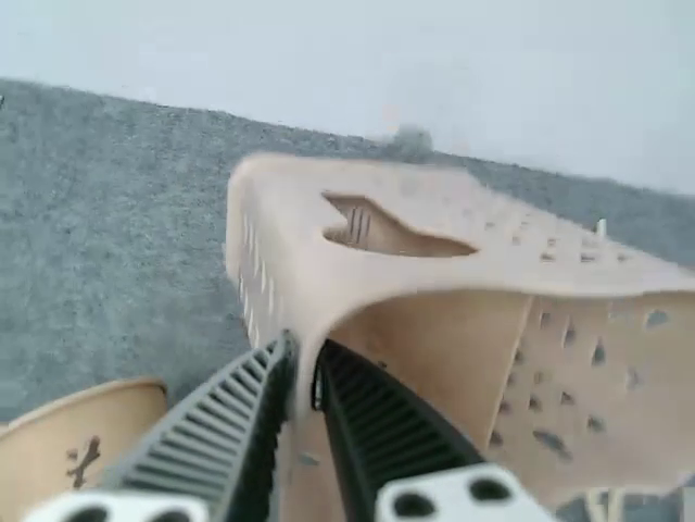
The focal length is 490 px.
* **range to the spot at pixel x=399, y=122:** 15.0 inches
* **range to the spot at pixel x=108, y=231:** 11.3 inches
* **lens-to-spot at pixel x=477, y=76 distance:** 13.8 inches
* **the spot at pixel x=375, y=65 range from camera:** 13.8 inches
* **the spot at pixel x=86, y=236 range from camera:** 11.1 inches
